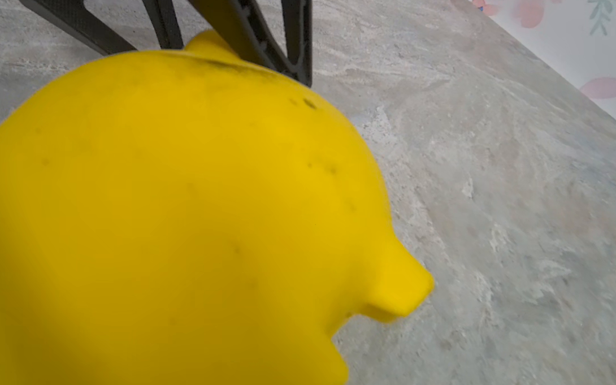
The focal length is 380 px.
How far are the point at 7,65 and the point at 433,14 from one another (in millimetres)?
429

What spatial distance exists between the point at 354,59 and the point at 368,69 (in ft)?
0.05

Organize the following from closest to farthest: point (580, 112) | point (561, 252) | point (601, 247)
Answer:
point (561, 252) < point (601, 247) < point (580, 112)

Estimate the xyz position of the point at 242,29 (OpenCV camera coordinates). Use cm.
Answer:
(-1.9, -4.4, 10.6)

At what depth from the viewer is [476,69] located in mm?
415

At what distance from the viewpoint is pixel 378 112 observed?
292 millimetres

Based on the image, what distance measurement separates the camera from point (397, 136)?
0.29 m

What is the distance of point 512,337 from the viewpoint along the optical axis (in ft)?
0.74

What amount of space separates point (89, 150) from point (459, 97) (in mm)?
353

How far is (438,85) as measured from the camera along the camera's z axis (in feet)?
1.18

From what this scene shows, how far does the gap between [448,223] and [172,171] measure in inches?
8.76

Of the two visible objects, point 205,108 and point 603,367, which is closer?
point 205,108

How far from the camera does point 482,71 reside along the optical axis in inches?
16.43

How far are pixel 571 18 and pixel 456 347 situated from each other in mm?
485

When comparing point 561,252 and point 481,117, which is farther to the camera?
point 481,117

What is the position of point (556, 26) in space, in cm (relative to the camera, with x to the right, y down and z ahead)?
(31.9, -20.1, 51.9)

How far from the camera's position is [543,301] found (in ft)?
0.84

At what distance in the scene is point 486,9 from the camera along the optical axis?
1.829ft

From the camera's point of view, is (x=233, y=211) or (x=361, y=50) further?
(x=361, y=50)

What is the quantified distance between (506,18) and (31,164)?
619 mm

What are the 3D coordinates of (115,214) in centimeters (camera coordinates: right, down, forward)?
(-3.4, 0.3, 6.3)

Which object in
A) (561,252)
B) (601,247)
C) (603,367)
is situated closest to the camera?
(603,367)

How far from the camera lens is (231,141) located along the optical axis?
7.1cm
